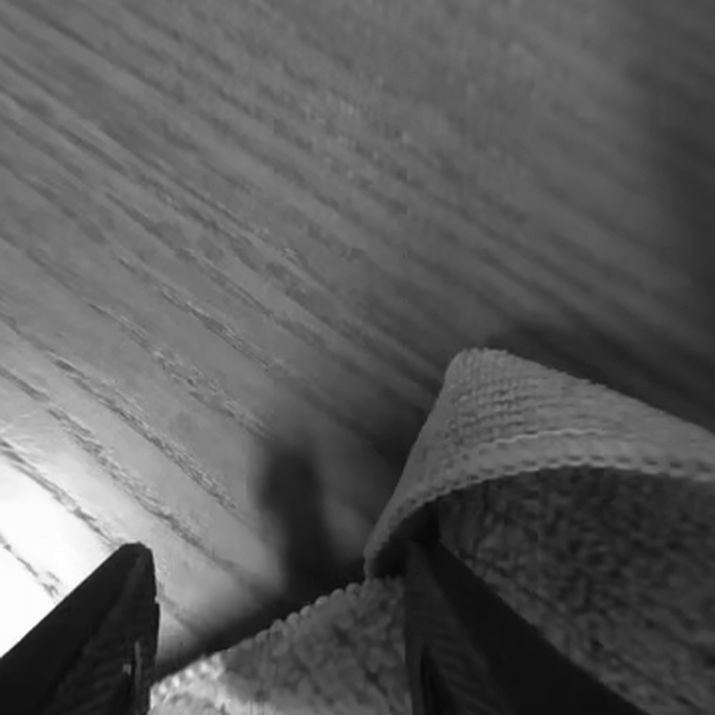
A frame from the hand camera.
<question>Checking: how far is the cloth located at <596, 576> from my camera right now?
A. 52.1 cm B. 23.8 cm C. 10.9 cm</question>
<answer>C</answer>
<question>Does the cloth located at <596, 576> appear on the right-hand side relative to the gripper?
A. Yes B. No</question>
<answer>A</answer>
